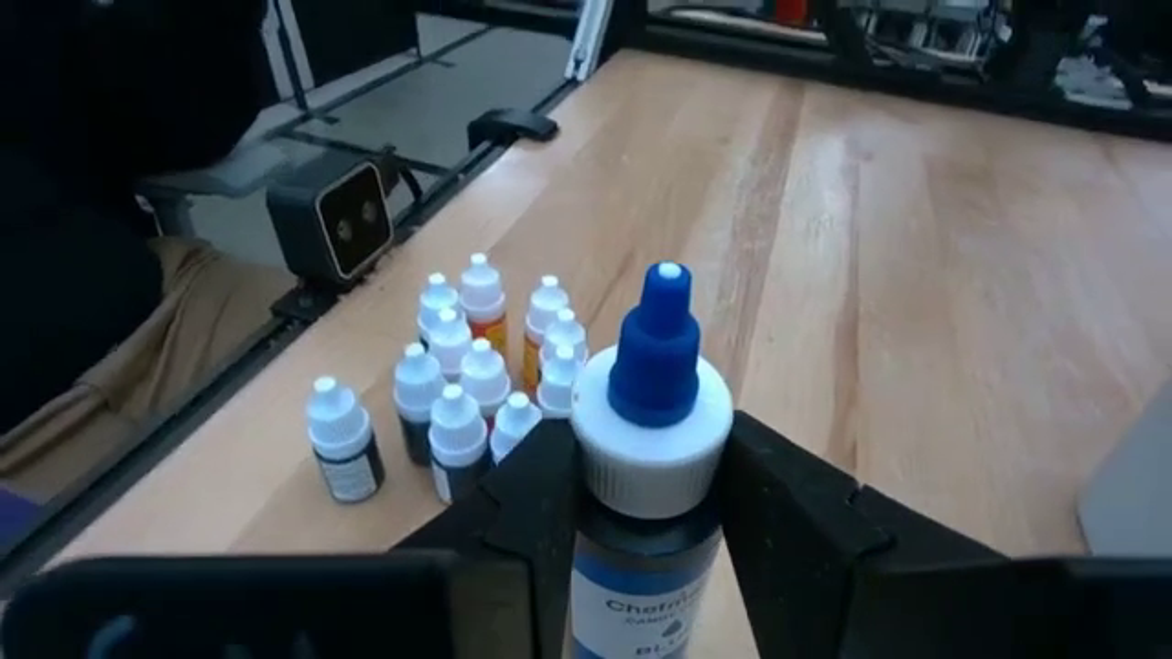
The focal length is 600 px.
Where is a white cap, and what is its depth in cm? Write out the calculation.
Position in the image: (515, 412)
Opposite edges: (491, 442), (530, 403)
Span in pixels = √((530 - 491)² + (442 - 403)²) = 55 px
Physical span ≈ 1.7 cm
Depth = focal length × physical span / span in pixels = 600 × 1.7 / 55 = 18.5 cm
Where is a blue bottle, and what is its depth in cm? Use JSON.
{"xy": [652, 399], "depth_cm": 9.0}
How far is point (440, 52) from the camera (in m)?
2.921
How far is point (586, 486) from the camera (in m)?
0.098
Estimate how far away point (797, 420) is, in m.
0.238
